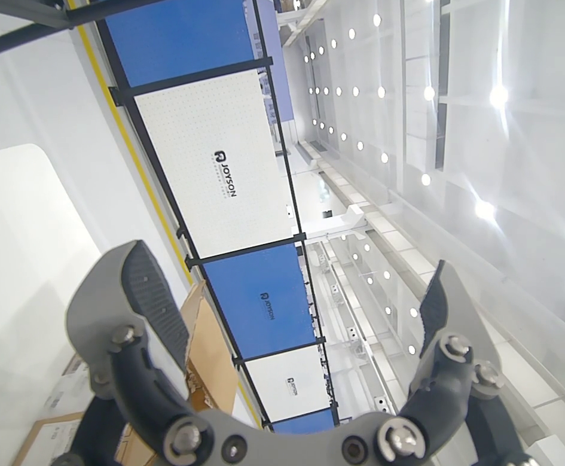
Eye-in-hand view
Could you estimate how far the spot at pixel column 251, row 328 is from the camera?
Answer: Approximately 347.0 centimeters.
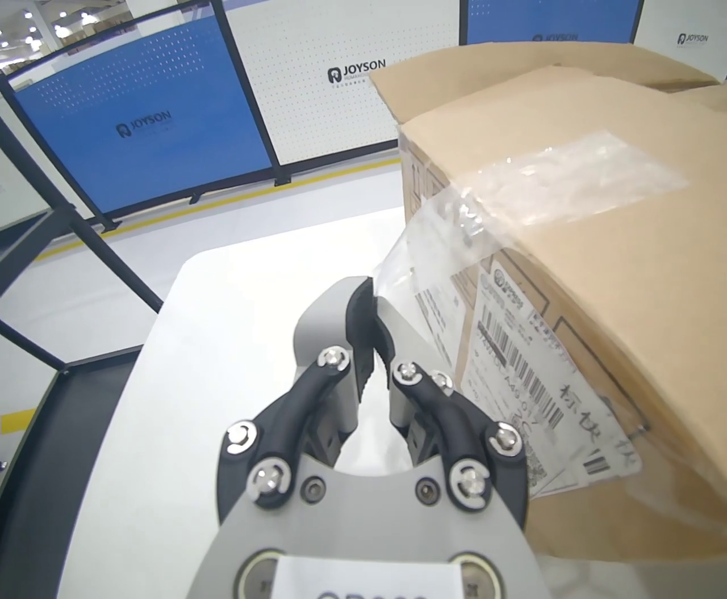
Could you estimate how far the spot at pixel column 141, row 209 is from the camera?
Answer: Approximately 226.6 centimeters.
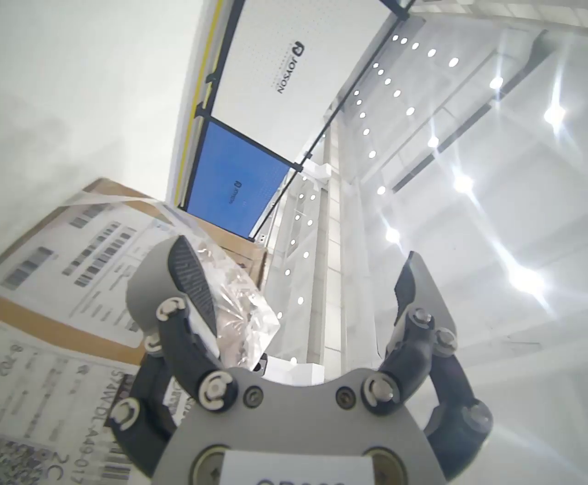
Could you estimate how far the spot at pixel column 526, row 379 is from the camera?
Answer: Approximately 255.2 centimeters.
